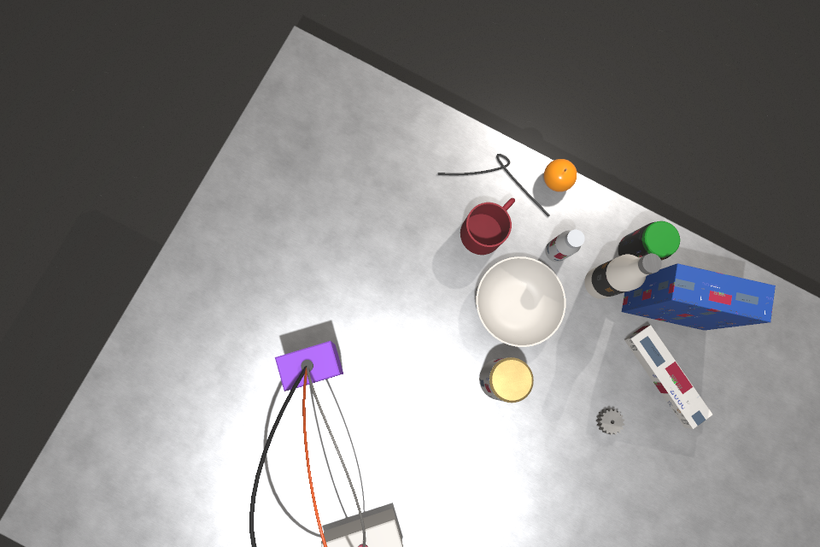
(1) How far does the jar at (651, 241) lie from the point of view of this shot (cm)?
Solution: 113.4 centimeters
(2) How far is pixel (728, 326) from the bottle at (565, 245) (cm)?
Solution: 31.1 centimeters
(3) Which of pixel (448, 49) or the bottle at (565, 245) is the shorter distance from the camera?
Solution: the bottle at (565, 245)
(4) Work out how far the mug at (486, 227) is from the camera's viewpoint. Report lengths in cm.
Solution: 124.3 centimeters
